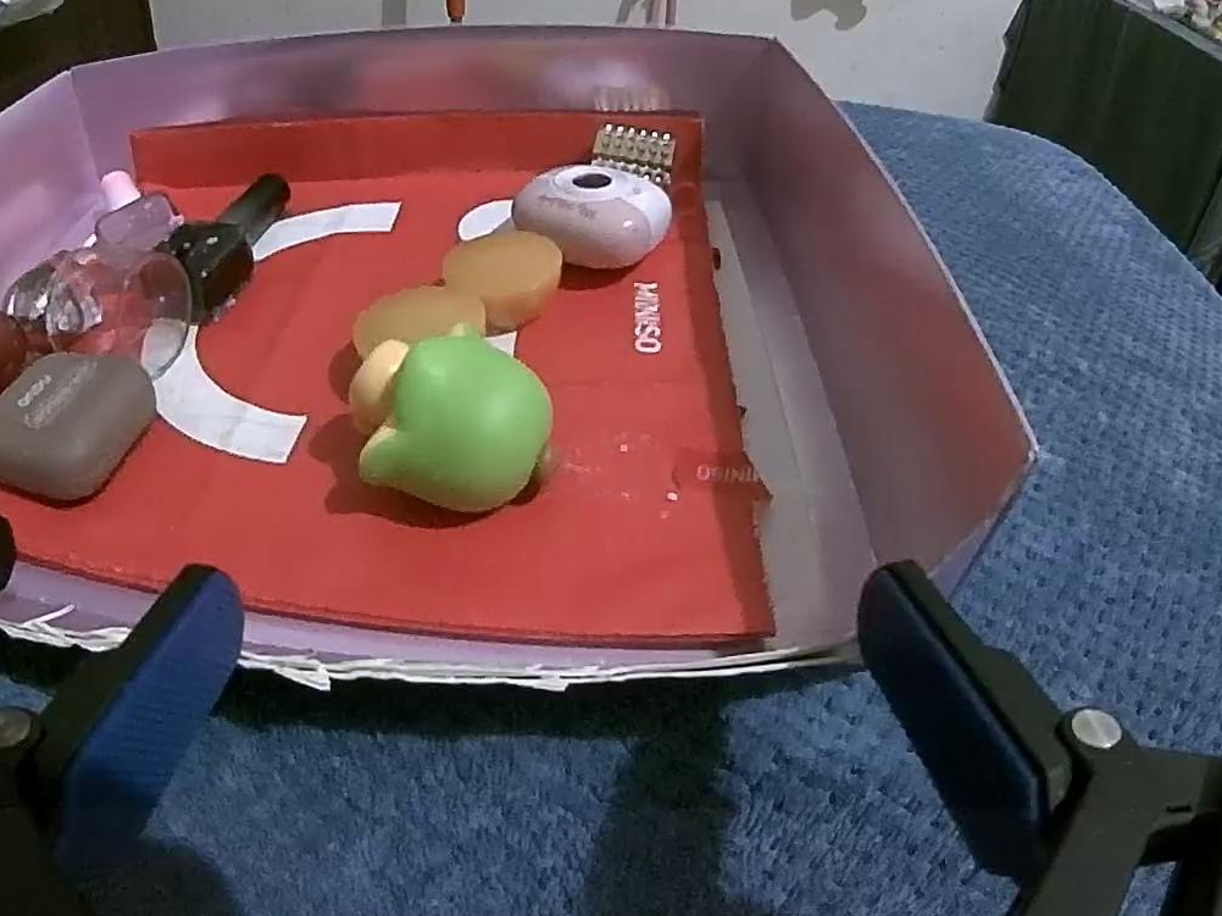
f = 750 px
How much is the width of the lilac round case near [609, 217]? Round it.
5 centimetres.
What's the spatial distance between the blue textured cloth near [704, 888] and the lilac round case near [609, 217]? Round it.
19 centimetres.
